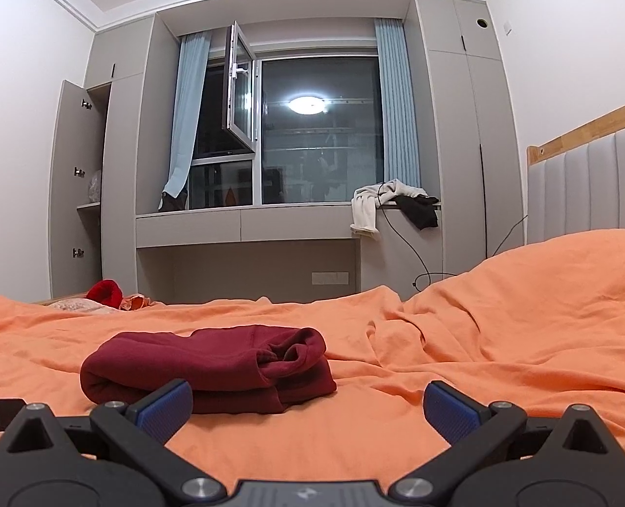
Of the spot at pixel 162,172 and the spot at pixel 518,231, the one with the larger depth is the spot at pixel 162,172.
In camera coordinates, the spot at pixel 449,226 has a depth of 1.95 m.
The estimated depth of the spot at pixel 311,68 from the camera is 2.81 m.
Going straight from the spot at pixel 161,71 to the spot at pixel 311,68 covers 1.23 m.
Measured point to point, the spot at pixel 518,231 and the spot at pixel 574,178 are 0.90 m apart.
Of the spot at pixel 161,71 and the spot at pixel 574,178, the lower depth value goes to the spot at pixel 574,178.
